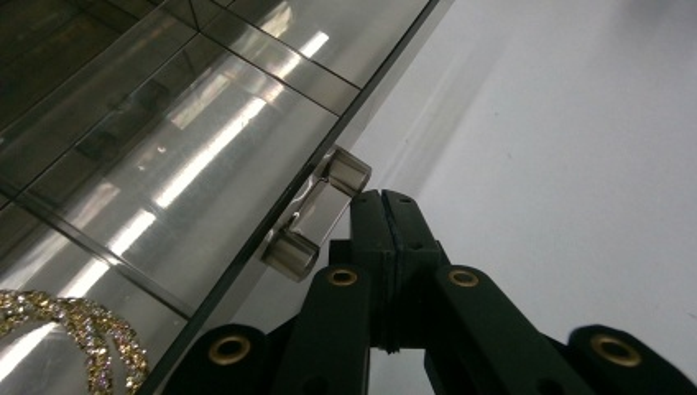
### Do you think the smoky drawer seen at (165,155) or the spot at pixel (339,206) is closer to the camera?
It looks like the spot at pixel (339,206) is nearer.

### camera to the spot at pixel (669,56) distance pls
It's roughly 19.0cm from the lens.

### How far away does the spot at pixel (392,183) sit from the point where this was shot?
The spot at pixel (392,183) sits about 14.9cm away.

### Could you figure out which of the spot at pixel (452,89) and the spot at pixel (188,55) is farther away?
The spot at pixel (452,89), I'd say.

